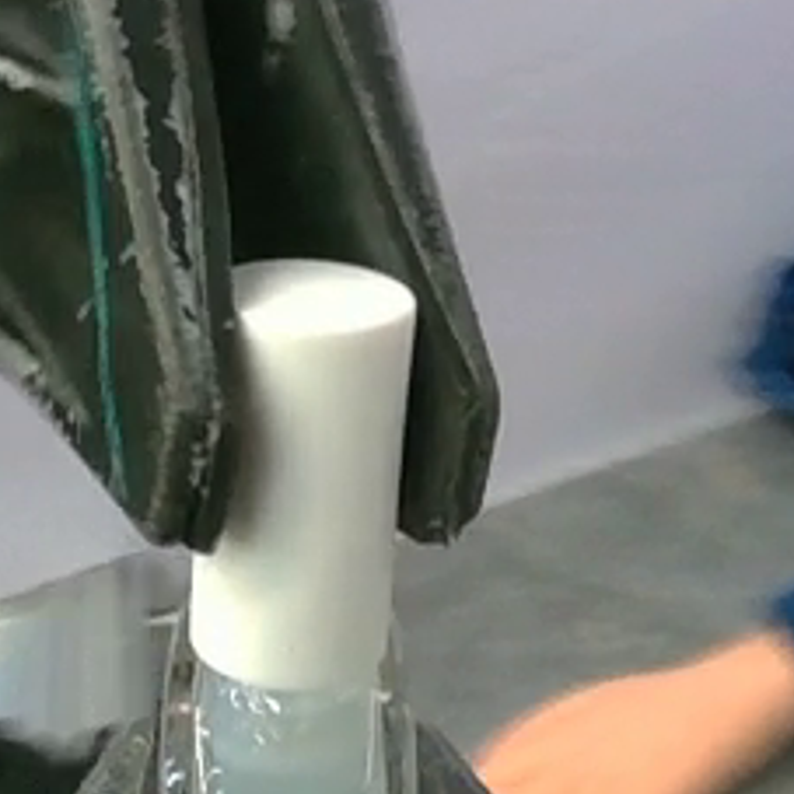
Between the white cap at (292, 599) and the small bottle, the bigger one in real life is the small bottle.
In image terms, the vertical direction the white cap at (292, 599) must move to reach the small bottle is down.
